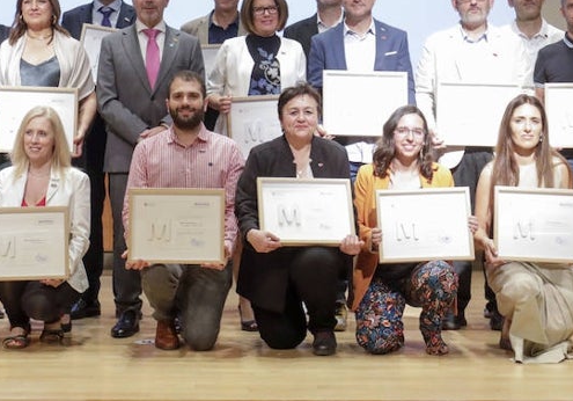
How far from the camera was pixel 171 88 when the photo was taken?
15.2 feet

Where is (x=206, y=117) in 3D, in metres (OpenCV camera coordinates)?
(-0.38, -0.39, 5.37)

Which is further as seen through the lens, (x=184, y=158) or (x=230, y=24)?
(x=230, y=24)

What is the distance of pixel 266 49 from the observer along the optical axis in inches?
209

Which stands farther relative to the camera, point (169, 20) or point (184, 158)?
point (169, 20)

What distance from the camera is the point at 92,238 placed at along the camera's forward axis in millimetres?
5300

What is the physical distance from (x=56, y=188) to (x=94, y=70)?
1.00 m

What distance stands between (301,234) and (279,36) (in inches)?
52.0

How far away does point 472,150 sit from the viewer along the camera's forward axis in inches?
207

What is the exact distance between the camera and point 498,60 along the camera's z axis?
531cm

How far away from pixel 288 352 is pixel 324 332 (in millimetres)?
167

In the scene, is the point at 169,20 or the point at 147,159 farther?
the point at 169,20

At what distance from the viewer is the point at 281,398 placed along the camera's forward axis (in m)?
3.70

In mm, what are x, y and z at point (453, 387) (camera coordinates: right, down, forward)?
(555, 620, 3914)

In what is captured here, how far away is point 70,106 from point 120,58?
316 mm

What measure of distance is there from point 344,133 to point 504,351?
3.82ft

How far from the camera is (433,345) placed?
15.2 ft

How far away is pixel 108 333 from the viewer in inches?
199

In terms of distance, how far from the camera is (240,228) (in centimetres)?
463

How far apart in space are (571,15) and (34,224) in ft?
8.49

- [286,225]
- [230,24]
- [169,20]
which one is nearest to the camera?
[286,225]

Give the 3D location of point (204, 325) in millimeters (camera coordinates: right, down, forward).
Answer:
(-332, 497, 4649)

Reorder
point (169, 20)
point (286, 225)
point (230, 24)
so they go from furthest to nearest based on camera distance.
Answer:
point (169, 20) > point (230, 24) > point (286, 225)
